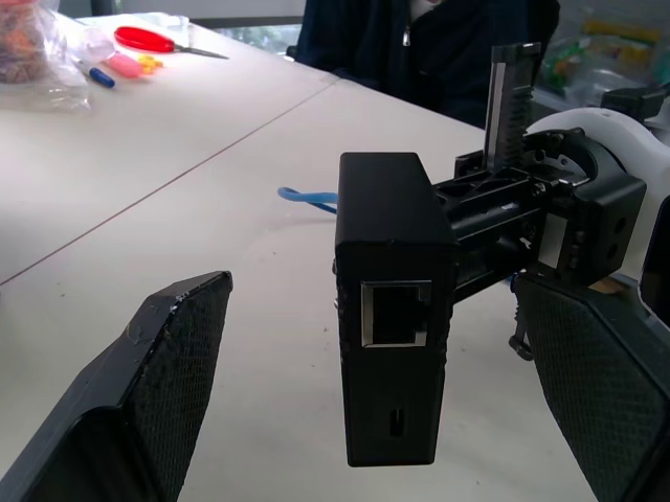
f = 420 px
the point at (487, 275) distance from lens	4.7 inches
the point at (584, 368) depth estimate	2.9 inches
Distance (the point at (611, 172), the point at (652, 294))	1.5 inches
